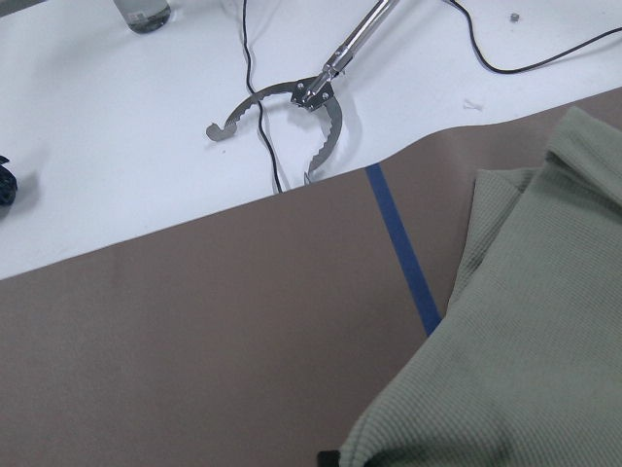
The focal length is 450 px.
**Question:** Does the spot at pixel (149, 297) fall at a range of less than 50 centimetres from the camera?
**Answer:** yes

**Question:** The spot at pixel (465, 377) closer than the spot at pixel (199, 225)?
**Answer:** yes

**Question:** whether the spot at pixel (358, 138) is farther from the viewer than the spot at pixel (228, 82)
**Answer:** no

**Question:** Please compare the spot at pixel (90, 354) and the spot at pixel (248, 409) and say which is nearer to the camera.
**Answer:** spot at pixel (248, 409)

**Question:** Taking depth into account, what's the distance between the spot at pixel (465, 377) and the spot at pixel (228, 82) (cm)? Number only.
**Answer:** 46.9

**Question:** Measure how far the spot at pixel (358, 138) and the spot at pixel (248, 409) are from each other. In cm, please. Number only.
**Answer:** 31.0

